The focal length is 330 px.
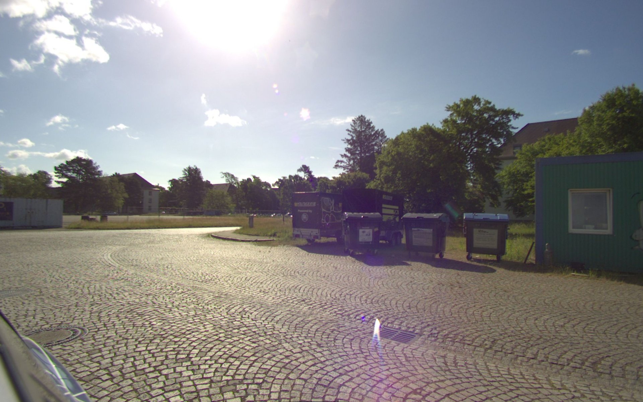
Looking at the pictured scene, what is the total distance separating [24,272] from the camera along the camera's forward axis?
7.82m

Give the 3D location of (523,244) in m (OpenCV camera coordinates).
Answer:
(7.41, 1.53, 11.95)

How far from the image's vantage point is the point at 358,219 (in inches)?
439

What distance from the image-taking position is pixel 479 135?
32.2 m

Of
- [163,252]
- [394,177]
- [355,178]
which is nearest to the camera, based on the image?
[163,252]

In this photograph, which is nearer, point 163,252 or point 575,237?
point 575,237

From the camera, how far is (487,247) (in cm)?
1015

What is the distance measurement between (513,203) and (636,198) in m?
47.2

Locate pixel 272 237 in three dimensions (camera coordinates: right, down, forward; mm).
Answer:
(-2501, 2039, 18916)

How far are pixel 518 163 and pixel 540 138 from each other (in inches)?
576

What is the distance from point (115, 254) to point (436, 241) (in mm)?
10763

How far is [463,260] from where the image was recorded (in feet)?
33.4

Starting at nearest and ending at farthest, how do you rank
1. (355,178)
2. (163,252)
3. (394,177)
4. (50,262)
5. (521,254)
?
(50,262) < (521,254) < (163,252) < (394,177) < (355,178)

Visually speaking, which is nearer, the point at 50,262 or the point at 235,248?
the point at 50,262

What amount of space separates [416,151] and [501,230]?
72.8ft

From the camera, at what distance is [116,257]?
35.7ft

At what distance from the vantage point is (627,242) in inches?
328

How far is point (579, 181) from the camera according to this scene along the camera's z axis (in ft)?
29.2

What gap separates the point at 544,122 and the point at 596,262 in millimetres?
68023

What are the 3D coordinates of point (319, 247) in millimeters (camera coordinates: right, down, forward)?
(140, 1977, 14212)

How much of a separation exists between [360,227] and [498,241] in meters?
4.18

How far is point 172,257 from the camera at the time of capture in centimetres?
1103

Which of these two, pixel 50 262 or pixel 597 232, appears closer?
pixel 597 232
